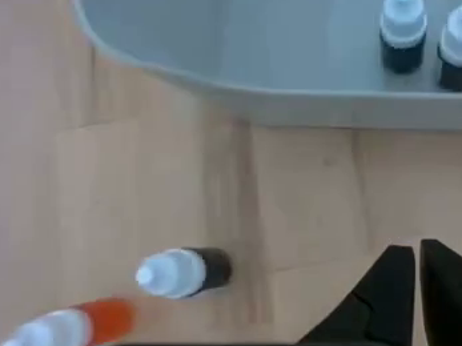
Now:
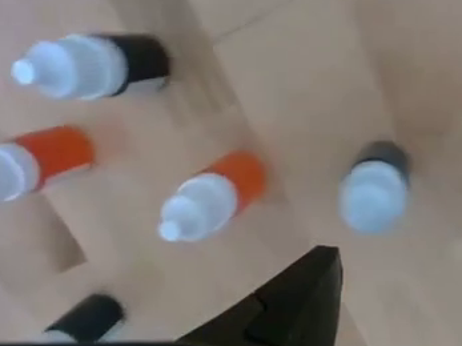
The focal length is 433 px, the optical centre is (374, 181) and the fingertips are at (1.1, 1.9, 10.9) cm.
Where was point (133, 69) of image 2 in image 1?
[209, 281]
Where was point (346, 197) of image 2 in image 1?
out of view
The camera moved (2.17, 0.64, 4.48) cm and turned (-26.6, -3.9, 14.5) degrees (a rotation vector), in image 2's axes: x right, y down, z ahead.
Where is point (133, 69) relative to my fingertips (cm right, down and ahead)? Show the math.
In image 1: (209, 281)
Lens distortion: small
Without the rotation = (209, 281) rotated by (26.6, 3.9, -14.5) degrees = (248, 112)
Shift in x = 248 - 133 = 115 px
Pixels from centre = 248 - 374 = -126 px
Depth = (focal length * move right - pixels from centre * move ahead) / shift = (433 * 2.17 - (-126) * 4.48) / 115 = (939.61 - (-564.48)) / 115 = 1504.09 / 115 = 13.1 cm
Right of the camera = (x - centre x) * depth / focal length = (133 - 374) * 13.1 / 433 = -7.3 cm
Down from the camera = (y - centre y) * depth / focal length = (69 - 181) * 13.1 / 433 = -3.4 cm
From the fingertips = (right, down, depth) - fingertips = (-7.3, -3.4, 13.1) - (1.1, 1.9, 10.9) = (-8.4, -5.3, 2.2) cm
Would the fingertips close on that exact spot? no
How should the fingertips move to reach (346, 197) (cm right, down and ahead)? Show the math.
In image 1: out of view, so can't triangulate
Estimated depth ≈ 11.3 cm
Right of the camera = (x - centre x) * depth / focal length = (346 - 374) * 11.3 / 433 = -0.7 cm
Down from the camera = (y - centre y) * depth / focal length = (197 - 181) * 11.3 / 433 = 0.4 cm
From the fingertips = (right, down, depth) - fingertips = (-0.7, 0.4, 11.3) - (1.1, 1.9, 10.9) = (-1.8, -1.5, 0.4) cm
Would the fingertips close on that exact spot? maybe
